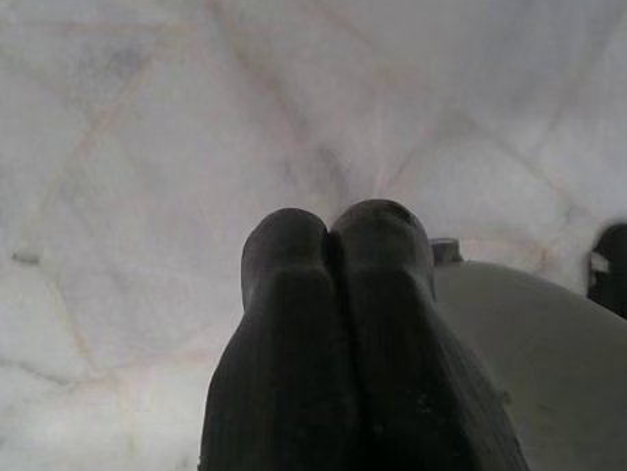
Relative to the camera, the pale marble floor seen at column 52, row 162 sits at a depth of 59 centimetres.
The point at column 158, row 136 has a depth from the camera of 59 centimetres.
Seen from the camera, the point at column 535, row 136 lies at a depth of 59 centimetres.
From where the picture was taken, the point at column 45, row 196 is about 59 centimetres away.
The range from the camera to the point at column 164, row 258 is 60 centimetres.
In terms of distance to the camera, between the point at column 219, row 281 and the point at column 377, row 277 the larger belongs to the point at column 219, row 281.
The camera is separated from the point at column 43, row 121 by 58 centimetres.
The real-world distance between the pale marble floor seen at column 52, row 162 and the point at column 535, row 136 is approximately 52 centimetres.
